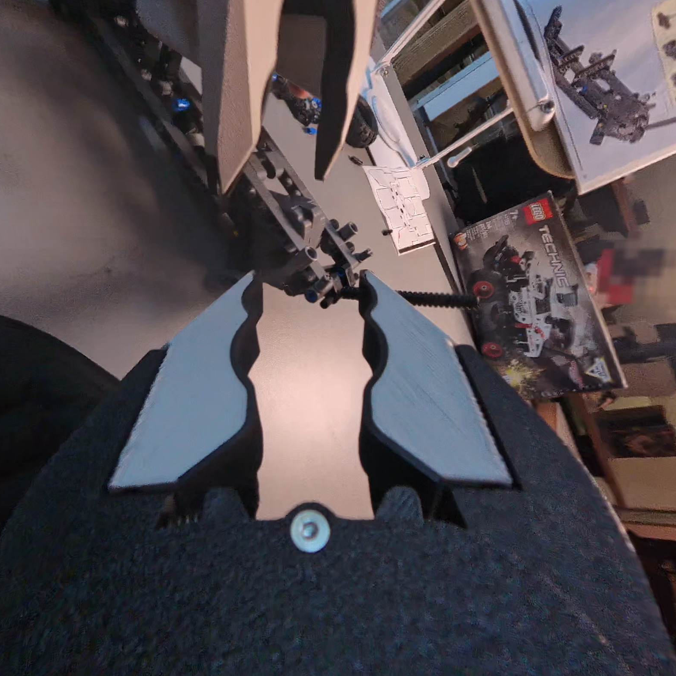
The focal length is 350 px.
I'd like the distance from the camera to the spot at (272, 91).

0.263 metres

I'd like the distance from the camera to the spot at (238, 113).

0.112 metres

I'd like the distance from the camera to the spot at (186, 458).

0.066 metres

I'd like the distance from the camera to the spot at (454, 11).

1.976 metres

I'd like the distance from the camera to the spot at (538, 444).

0.074 metres

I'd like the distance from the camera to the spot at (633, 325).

1.606 metres

